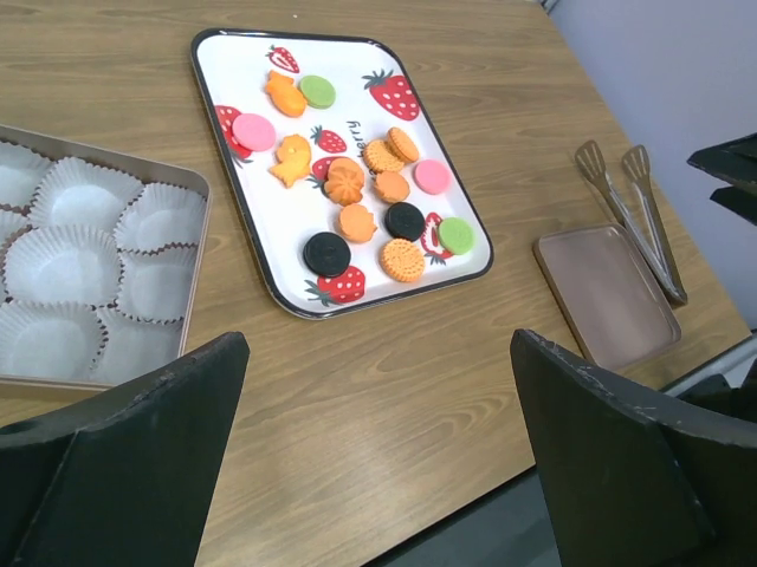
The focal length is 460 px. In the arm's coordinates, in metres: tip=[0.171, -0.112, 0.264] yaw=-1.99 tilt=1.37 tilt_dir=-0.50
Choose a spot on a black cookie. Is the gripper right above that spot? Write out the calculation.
Black cookie: pixel (327, 254)
Going straight down, the gripper lands at: (258, 448)
Offset right in the picture ≈ 0.043 m
Offset up in the picture ≈ 0.178 m
Picture right, in the arm's axes = (cos(yaw), sin(yaw)) = (cos(-1.99), sin(-1.99)) = (-0.407, -0.913)
Picture up, in the arm's axes = (-sin(yaw), cos(yaw)) = (0.913, -0.407)
Move = offset right × picture right + offset up × picture up = 0.043 × (-0.407, -0.913) + 0.178 × (0.913, -0.407) = (0.145, -0.112) m
New position = tip + move = (0.171, -0.112) + (0.145, -0.112) = (0.316, -0.224) m
Distance to move = √(0.145² + (-0.112)²) = 0.183 m
Lined up (within 0.02 m)? 0.183 ≥ 0.02, so no
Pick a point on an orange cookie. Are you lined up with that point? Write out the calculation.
Orange cookie: pixel (403, 262)
Going straight down, the gripper lands at: (258, 448)
Offset right in the picture ≈ 0.125 m
Offset up in the picture ≈ 0.187 m
Picture right, in the arm's axes = (cos(yaw), sin(yaw)) = (cos(-1.99), sin(-1.99)) = (-0.407, -0.913)
Picture up, in the arm's axes = (-sin(yaw), cos(yaw)) = (0.913, -0.407)
Move = offset right × picture right + offset up × picture up = 0.125 × (-0.407, -0.913) + 0.187 × (0.913, -0.407) = (0.120, -0.190) m
New position = tip + move = (0.171, -0.112) + (0.120, -0.190) = (0.291, -0.302) m
Distance to move = √(0.120² + (-0.190)²) = 0.225 m
Lined up (within 0.02 m)? 0.225 ≥ 0.02, so no
